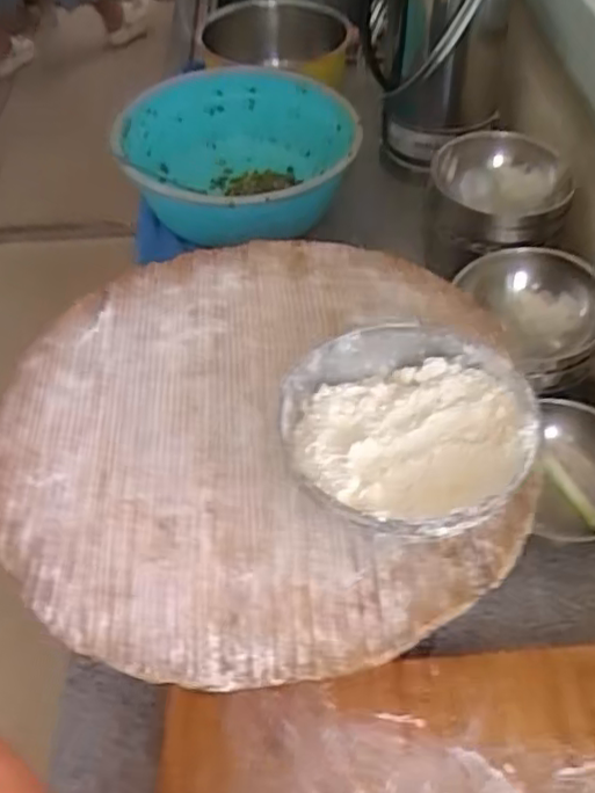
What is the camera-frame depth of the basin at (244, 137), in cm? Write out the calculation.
Edge pixels: (112, 146), (360, 146)
True size across the line of sight ~ 31.4 cm
Size in pixels = 360 - 112 = 248 px
Focal length ~ 740 px
Distance = focal length * true size / size in pixels = 740 * 31.4 / 248 = 93.7 cm
